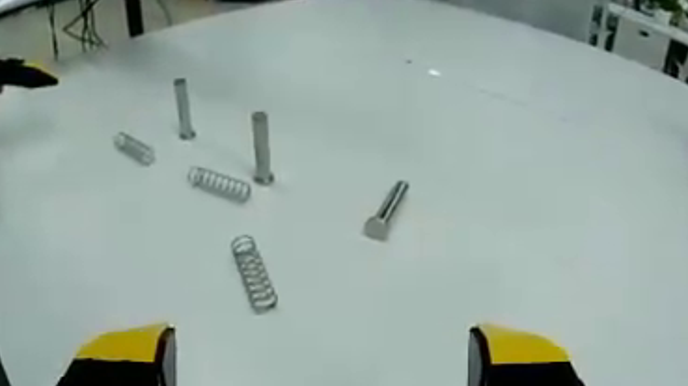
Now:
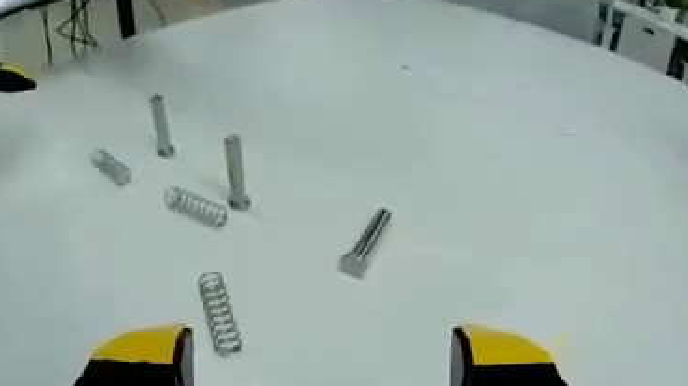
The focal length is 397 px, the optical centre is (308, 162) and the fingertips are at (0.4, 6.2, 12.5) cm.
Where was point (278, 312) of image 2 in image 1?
[308, 272]
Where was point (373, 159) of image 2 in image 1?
[386, 140]
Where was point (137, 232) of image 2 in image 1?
[160, 210]
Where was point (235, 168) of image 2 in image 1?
[261, 146]
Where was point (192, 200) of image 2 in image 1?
[215, 178]
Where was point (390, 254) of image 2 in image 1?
[409, 220]
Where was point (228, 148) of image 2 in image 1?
[255, 125]
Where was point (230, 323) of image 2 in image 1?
[265, 282]
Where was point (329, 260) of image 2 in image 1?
[353, 224]
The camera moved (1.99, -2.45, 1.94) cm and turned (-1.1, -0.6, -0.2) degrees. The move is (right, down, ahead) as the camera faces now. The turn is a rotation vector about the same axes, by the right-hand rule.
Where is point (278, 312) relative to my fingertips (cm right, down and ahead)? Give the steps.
Match in image 1: (308, 272)
Lens distortion: too large to triangulate
Depth: about 22.0 cm
Right of the camera: about -1.7 cm
Down from the camera: about 8.7 cm
Offset = (right, down, depth) - fingertips = (-1.7, 8.7, 22.0) - (0.4, 6.2, 12.5) = (-2.1, 2.5, 9.5) cm
Between the fingers? no
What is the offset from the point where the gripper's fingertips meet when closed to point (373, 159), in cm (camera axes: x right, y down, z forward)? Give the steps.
Match in image 1: (386, 140)
Lens distortion: small
Corrected for the turn = (386, 140) rotated by (1.1, 0.6, 0.2) degrees = (391, 133)
Parallax in y = 133 - 159 = -26 px
Pixels from centre = 133 - 162 = -29 px
Depth = (focal length * move down - pixels from centre * move ahead) / parallax = (397 * (-2.45) - (-29) * 1.94) / (-26) = (-972.65 - (-56.26)) / (-26) = -916.39 / (-26) = 35.2 cm
Right of the camera = (x - centre x) * depth / focal length = (373 - 308) * 35.2 / 397 = 5.8 cm
Down from the camera = (y - centre y) * depth / focal length = (159 - 162) * 35.2 / 397 = -0.3 cm
Offset = (right, down, depth) - fingertips = (5.8, -0.3, 35.2) - (0.4, 6.2, 12.5) = (5.4, -6.5, 22.7) cm
Between the fingers? no
